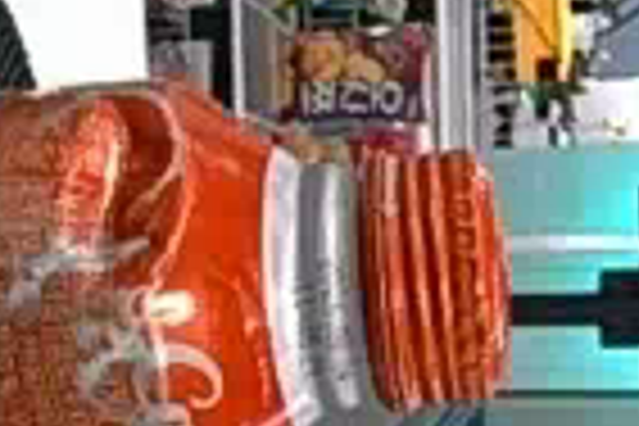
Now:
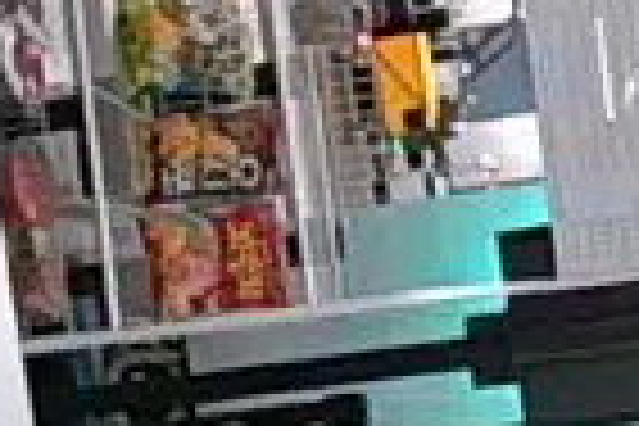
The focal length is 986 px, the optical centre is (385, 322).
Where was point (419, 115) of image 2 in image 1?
[552, 65]
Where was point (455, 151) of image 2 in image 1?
[582, 107]
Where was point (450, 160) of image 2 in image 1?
[577, 116]
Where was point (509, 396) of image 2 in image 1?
[634, 359]
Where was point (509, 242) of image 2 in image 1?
out of view
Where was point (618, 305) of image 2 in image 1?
out of view
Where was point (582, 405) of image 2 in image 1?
out of view
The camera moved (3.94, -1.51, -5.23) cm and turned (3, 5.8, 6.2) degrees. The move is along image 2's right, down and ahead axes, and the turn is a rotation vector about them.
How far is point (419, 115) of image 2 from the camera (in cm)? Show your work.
Same point in image 1: (552, 65)
Lens distortion: small
Corrected for the turn = (552, 65) rotated by (-3, -5.8, -6.2) degrees = (424, 111)
Parallax in x = 424 - 419 = 5 px, too small to triangulate
Depth ~ 811.1 cm
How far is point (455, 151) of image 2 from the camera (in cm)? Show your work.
Same point in image 1: (582, 107)
Lens distortion: small
Corrected for the turn = (582, 107) rotated by (-3, -5.8, -6.2) degrees = (458, 149)
Parallax in x = 458 - 455 = 3 px, too small to triangulate
Depth ~ 920.2 cm
